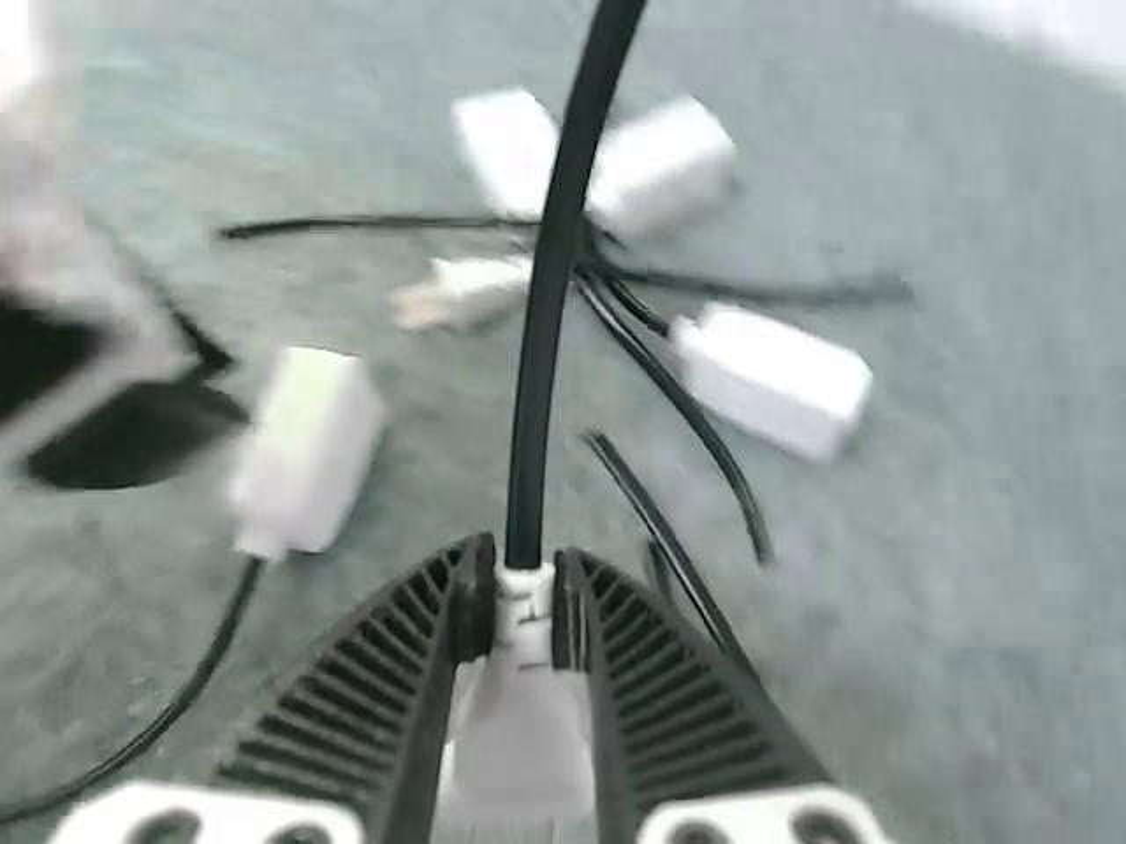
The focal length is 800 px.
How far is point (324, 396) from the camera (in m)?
0.219
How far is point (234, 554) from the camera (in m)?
0.219
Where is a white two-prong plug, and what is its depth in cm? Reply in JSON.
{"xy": [514, 713], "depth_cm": 12.9}
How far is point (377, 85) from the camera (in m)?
0.336
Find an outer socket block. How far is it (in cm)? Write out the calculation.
Location: (775, 378)
Edges: (668, 339), (859, 418)
Size in pixels = √((859 - 668)² + (418 - 339)²) = 207 px
Actual size ≈ 6.3 cm
Distance from the camera = focal length × actual size / size in pixels = 800 × 6.3 / 207 = 24.3 cm
